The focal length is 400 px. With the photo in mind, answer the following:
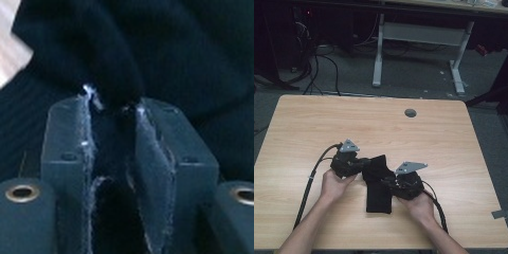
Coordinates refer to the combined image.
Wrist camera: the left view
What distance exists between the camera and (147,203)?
0.300ft

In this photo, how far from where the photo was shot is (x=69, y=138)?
8.5 cm

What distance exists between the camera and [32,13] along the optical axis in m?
0.14

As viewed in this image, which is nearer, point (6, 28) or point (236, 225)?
point (236, 225)

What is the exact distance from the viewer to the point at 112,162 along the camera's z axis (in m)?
0.12

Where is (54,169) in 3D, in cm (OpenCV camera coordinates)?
(-1.4, 0.8, 7.5)

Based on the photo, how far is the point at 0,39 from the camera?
0.547 ft

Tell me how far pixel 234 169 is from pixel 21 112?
0.240 ft

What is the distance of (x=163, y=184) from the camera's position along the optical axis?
82 mm

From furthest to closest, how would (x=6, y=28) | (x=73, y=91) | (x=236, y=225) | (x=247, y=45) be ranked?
1. (x=6, y=28)
2. (x=73, y=91)
3. (x=247, y=45)
4. (x=236, y=225)

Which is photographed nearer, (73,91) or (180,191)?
(180,191)

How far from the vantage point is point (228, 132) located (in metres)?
0.12

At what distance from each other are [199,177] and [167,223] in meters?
0.01

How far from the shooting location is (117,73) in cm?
12.0

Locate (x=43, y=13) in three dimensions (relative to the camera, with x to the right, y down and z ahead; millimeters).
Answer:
(-30, -40, 140)

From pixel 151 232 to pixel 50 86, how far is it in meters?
0.08

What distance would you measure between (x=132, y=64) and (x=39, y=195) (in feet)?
0.20
